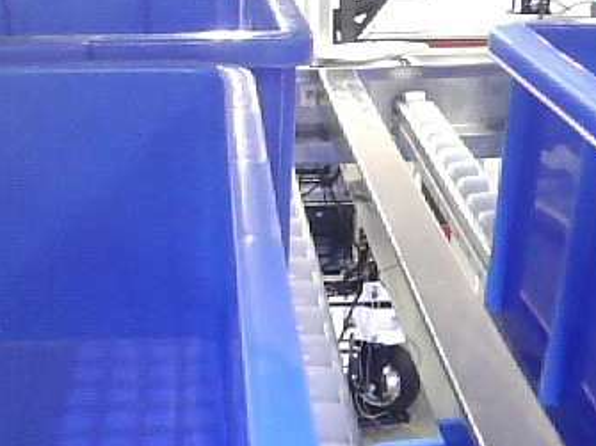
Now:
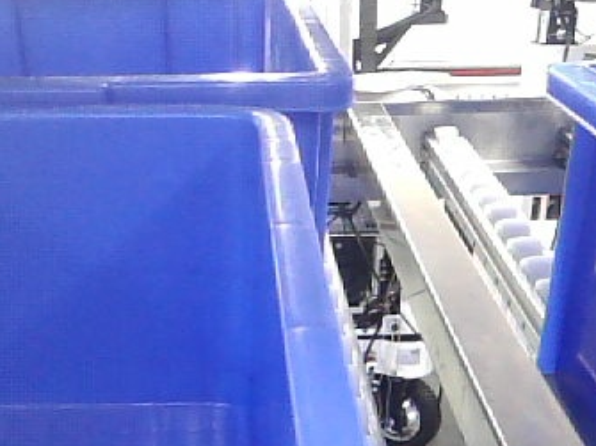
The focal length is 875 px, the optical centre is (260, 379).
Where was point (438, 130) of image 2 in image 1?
[408, 95]
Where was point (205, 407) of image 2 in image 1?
[180, 343]
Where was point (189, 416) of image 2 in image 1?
[164, 351]
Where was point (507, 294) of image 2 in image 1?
[466, 246]
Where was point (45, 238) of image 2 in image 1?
[31, 185]
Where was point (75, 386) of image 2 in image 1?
[60, 324]
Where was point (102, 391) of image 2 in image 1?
[85, 329]
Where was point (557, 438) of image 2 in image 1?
[493, 361]
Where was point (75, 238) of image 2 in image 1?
[59, 185]
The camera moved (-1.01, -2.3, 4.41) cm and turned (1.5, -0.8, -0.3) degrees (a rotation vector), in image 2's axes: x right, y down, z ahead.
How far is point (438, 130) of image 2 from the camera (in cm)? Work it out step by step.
In image 1: (408, 95)
Lens distortion: small
Without the rotation = (408, 95) rotated by (-1.5, 0.8, 0.3) degrees = (421, 120)
Shift in x = 421 − 438 = -17 px
Pixels from centre = 421 − 260 = 161 px
Depth = (focal length × move right − pixels from centre × move ahead) ÷ shift = (875 × (-1.01) − 161 × 4.41) ÷ (-17) = (-883.75 − 710.01) ÷ (-17) = -1593.76 ÷ (-17) = 93.8 cm
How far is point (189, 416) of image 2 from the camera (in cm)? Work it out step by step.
In image 1: (164, 351)
Lens distortion: small
Without the rotation = (164, 351) rotated by (-1.5, 0.8, 0.3) degrees = (176, 373)
Shift in y = 373 − 416 = -43 px
Pixels from centre = 373 − 379 = -6 px
Depth = (focal length × move down − pixels from centre × move ahead) ÷ shift = (875 × (-2.3) − (-6) × 4.41) ÷ (-43) = (-2012.5 − (-26.46)) ÷ (-43) = -1986.04 ÷ (-43) = 46.2 cm
